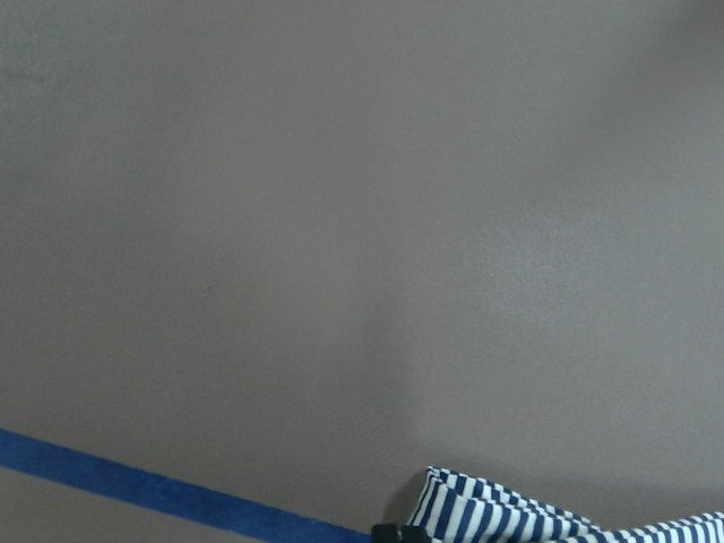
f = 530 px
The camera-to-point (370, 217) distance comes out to 7.9 in.
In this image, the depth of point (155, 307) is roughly 6.9 in.
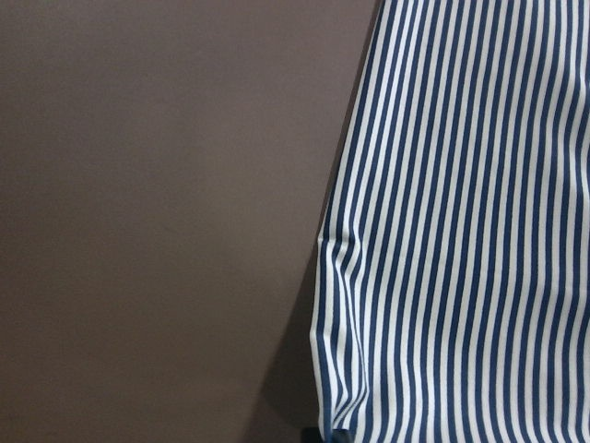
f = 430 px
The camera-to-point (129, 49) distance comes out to 8.9 in.
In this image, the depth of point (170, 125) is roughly 8.6 in.
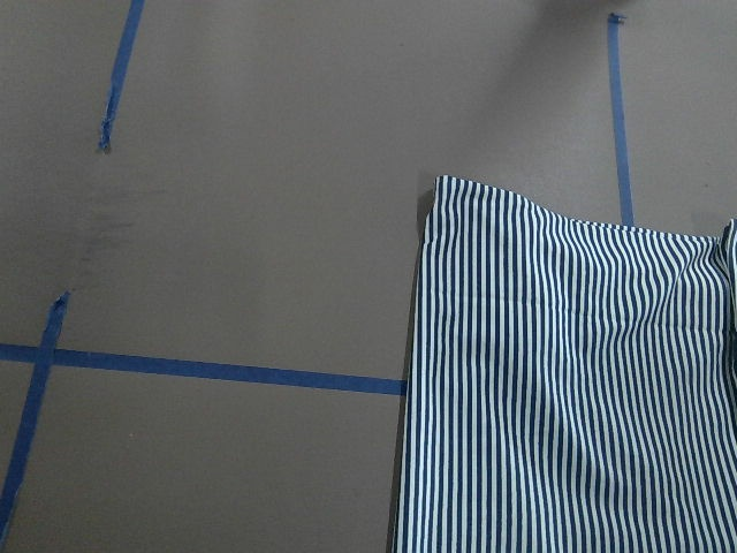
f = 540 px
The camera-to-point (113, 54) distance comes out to 15.8 in.
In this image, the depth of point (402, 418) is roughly 13.8 in.
